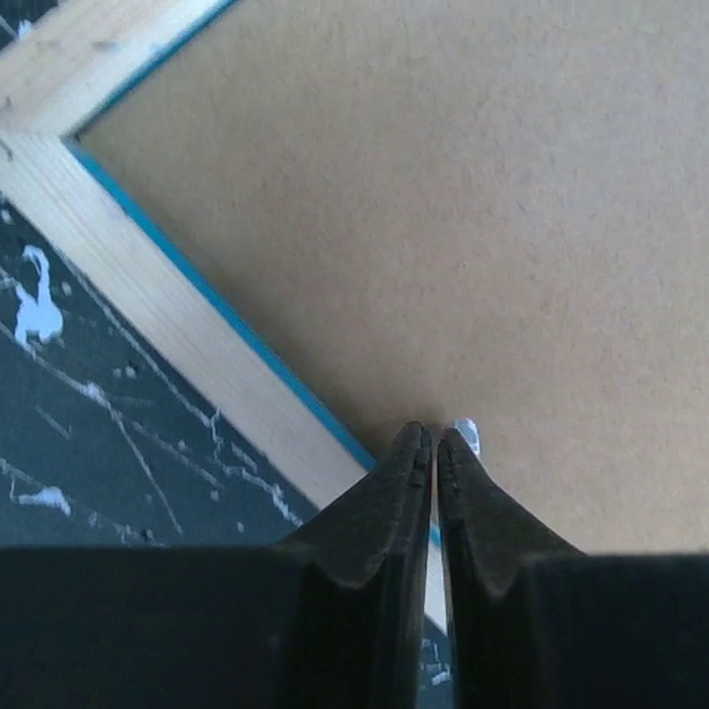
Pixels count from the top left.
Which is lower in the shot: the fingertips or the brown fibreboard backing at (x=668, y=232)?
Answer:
In the shot, the fingertips appear lower than the brown fibreboard backing at (x=668, y=232).
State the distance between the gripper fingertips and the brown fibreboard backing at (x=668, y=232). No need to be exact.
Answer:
I'd put it at 7 cm.
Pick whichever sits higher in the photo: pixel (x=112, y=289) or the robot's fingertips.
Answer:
In the photo, pixel (x=112, y=289) appears higher than the robot's fingertips.
